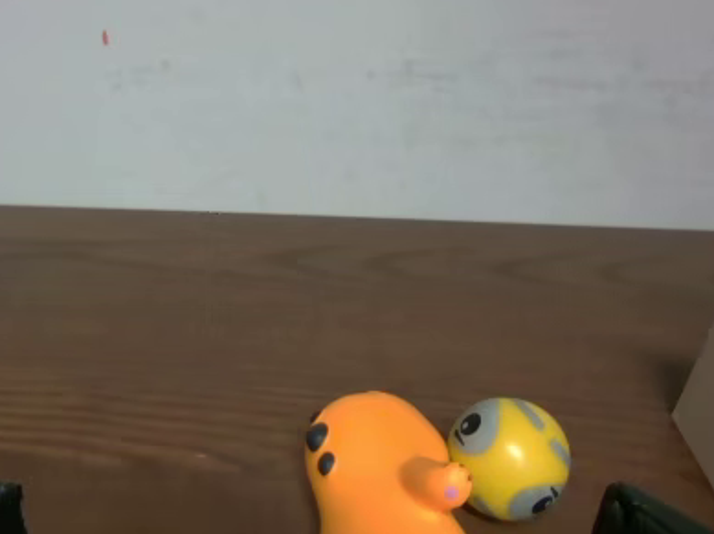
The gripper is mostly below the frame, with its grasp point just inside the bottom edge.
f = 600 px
hand lateral shift for the toy at <507, 437> - 0.098 metres to the right
viewer distance to the toy at <507, 437> - 0.281 metres
